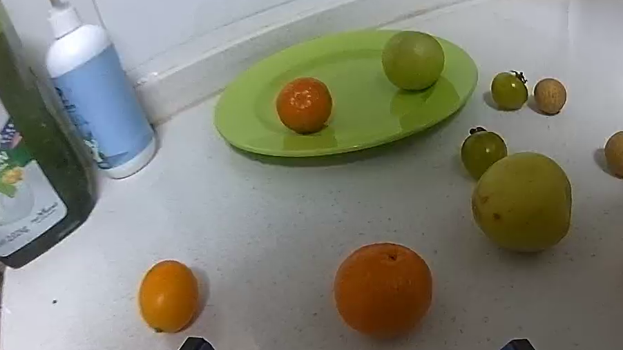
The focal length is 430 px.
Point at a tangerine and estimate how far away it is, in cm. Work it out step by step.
Location: (304, 104)
Endpoints: (278, 115), (331, 97)
Span in pixels = √((331 − 278)² + (115 − 97)²) = 56 px
Physical span ≈ 4.1 cm
Depth = focal length × physical span / span in pixels = 430 × 4.1 / 56 = 31.5 cm
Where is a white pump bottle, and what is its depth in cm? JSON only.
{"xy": [99, 87], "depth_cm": 27.4}
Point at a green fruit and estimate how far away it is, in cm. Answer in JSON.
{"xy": [413, 59], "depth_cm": 30.6}
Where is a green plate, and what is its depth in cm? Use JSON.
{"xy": [430, 108], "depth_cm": 29.9}
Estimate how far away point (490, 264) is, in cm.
20.8
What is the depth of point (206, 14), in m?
0.374
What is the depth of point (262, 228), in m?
0.255
